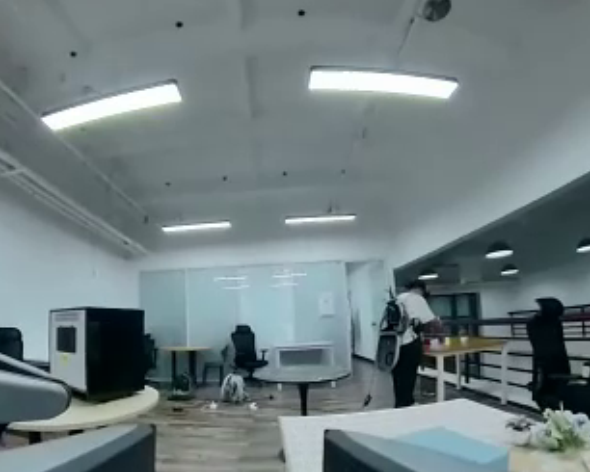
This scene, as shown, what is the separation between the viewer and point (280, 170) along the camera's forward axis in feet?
16.571

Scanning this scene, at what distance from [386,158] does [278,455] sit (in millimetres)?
4583

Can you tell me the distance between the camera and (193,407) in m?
3.266

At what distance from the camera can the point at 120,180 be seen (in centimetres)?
448.0

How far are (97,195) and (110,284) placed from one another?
5.278ft

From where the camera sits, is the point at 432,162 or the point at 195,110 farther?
the point at 432,162

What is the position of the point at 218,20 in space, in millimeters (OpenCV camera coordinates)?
(-579, -1930, 2293)

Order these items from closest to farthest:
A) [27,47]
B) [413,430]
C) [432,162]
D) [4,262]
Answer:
[413,430]
[27,47]
[4,262]
[432,162]

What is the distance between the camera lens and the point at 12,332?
2082mm

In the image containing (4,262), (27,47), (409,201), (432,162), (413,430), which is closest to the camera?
(413,430)

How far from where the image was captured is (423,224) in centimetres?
506.9

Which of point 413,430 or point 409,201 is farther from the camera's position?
point 409,201

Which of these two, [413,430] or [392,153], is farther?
[392,153]

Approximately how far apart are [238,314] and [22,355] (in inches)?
152.16

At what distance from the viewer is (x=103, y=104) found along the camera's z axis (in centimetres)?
189.1

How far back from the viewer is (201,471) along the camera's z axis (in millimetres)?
1635

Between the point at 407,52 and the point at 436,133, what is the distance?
5.895 feet

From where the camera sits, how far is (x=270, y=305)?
565.1 centimetres

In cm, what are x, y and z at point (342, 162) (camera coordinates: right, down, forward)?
(80.3, -123.3, 501.3)

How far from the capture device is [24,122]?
8.022 feet

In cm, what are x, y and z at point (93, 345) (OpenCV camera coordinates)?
(-93.4, 49.6, 108.7)

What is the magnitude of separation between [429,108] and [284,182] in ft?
8.774

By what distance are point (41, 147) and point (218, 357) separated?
463.7 centimetres
